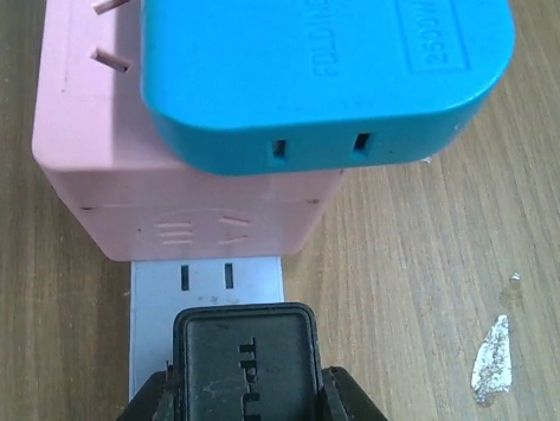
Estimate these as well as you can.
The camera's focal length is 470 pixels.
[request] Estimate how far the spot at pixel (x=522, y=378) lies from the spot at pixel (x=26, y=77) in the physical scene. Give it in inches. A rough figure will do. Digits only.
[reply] 8
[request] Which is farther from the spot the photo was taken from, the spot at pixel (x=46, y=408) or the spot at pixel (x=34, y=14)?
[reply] spot at pixel (x=34, y=14)
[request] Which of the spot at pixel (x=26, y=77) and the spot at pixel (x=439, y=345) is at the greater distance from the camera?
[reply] spot at pixel (x=26, y=77)
